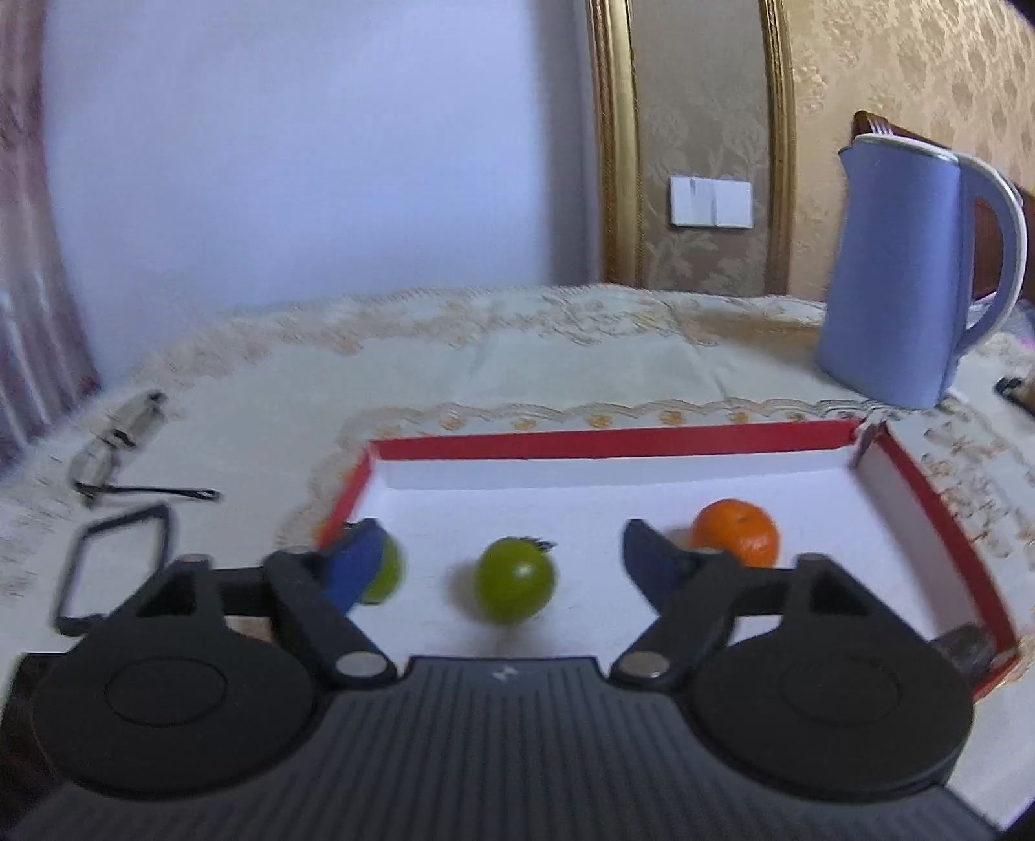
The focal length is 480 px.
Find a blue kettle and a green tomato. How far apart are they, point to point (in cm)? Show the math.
Blue kettle: pixel (896, 334), depth ≈ 30.0 cm
Green tomato: pixel (515, 576), depth ≈ 18.3 cm
Gap across the image ≈ 34.9 cm
Depth gap = 30.0 − 18.3 = 11.7 cm
Total distance = √(gap across the image² + depth gap²) = √(34.9² + 11.7²) = 36.8 cm
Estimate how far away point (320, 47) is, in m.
0.653
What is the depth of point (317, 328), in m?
0.548
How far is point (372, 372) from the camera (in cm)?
43.2
